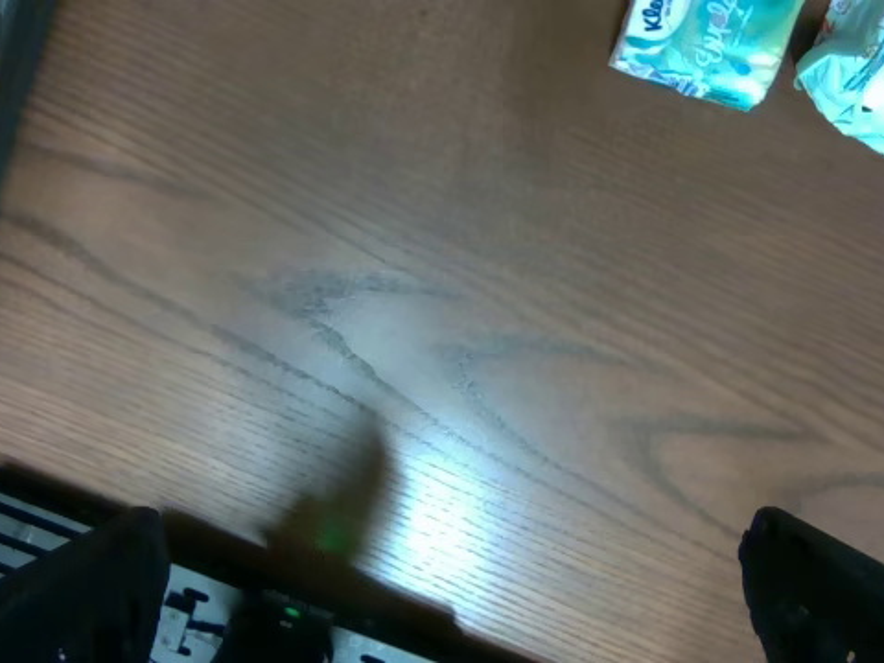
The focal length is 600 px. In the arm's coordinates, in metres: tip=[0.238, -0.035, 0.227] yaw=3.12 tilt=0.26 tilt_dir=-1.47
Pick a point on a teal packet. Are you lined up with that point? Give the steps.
Teal packet: at (868, 70)
Spot straight below the gripper: (458, 309)
Gap right in the image: about 0.176 m
Gap up in the image: about 0.116 m
Image right, in the arm's axes = (cos(yaw), sin(yaw)) = (cos(3.12), sin(3.12)) = (-1.000, 0.022)
Image up, in the arm's axes = (-sin(yaw), cos(yaw)) = (-0.022, -1.000)
Move = gap right * image right + gap up * image up = 0.176 * (-1.000, 0.022) + 0.116 * (-0.022, -1.000) = (-0.179, -0.112) m
Goal = tip + move = (0.238, -0.035) + (-0.179, -0.112) = (0.059, -0.147) m
Length of the move = sqrt((-0.179)^2 + (-0.112)^2) = 0.211 m
Lined up (within 0.02 m)? 0.211 >= 0.02, so no
